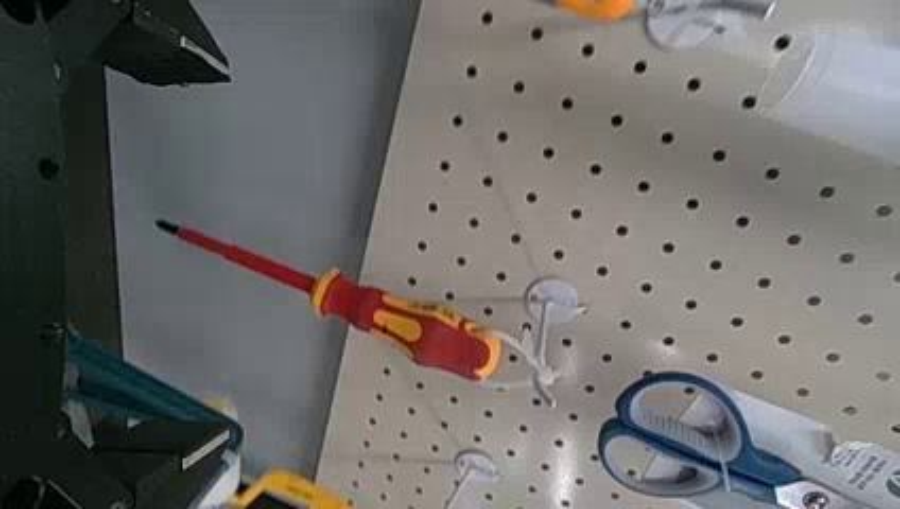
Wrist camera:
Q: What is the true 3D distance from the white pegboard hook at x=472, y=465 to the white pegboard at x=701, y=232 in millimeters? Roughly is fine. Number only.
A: 254
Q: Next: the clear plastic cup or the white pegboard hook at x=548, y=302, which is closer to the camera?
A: clear plastic cup
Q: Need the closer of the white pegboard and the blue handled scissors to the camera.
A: blue handled scissors
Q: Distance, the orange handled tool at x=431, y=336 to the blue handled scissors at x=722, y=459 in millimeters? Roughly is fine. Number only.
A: 150
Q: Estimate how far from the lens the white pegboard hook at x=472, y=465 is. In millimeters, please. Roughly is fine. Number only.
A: 380
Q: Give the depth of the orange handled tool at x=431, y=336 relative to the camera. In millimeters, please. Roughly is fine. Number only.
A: 223
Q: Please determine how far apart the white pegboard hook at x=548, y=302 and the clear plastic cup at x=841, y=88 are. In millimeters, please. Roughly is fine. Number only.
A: 187
